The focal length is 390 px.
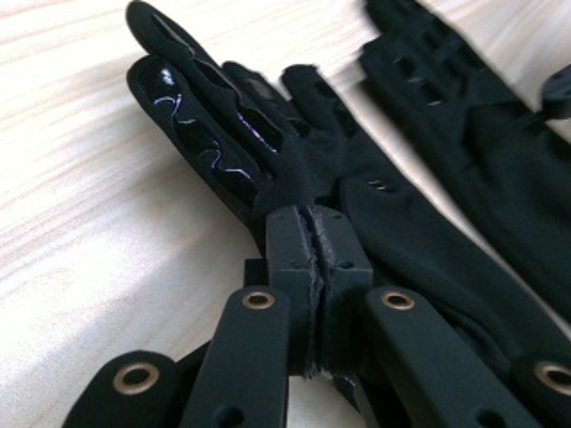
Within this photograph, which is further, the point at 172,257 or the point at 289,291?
the point at 172,257

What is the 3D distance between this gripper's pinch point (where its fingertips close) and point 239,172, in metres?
0.030

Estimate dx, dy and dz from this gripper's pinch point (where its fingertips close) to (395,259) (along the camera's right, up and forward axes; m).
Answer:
(0.034, -0.010, 0.030)

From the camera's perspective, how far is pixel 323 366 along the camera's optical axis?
0.267ft

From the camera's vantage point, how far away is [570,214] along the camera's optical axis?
0.194 meters

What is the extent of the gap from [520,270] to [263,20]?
0.575 ft

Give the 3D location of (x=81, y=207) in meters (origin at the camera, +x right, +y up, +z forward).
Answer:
(-0.071, 0.002, 0.130)

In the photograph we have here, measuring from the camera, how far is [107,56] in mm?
164

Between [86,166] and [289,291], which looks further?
[86,166]

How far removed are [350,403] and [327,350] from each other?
0.050 meters

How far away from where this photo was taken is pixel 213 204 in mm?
146

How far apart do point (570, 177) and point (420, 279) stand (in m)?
0.125

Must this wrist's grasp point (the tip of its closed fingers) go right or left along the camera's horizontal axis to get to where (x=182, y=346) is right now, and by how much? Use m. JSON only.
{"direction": "left", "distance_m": 0.038}

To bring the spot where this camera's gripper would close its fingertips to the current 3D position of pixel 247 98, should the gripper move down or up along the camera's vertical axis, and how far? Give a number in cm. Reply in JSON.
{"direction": "up", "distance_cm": 4.8}

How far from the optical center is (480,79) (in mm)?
227

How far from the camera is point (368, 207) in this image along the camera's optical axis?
16.1 centimetres

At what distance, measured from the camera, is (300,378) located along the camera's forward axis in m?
0.124

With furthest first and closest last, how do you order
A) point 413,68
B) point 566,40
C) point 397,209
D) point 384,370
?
point 566,40 > point 413,68 > point 397,209 > point 384,370

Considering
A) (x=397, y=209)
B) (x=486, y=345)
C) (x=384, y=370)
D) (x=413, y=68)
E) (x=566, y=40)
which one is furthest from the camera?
(x=566, y=40)

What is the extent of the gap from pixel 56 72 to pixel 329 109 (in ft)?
0.384

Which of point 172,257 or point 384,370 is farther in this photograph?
point 172,257

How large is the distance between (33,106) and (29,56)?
0.087 feet

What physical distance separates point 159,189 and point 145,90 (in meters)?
0.038

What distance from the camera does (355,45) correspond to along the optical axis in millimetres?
218

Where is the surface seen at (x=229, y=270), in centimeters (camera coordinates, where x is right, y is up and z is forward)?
(-2.0, -2.0, 13.6)

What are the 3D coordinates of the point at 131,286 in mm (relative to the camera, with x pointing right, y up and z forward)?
(-50, -24, 124)

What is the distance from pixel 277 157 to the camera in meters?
0.130
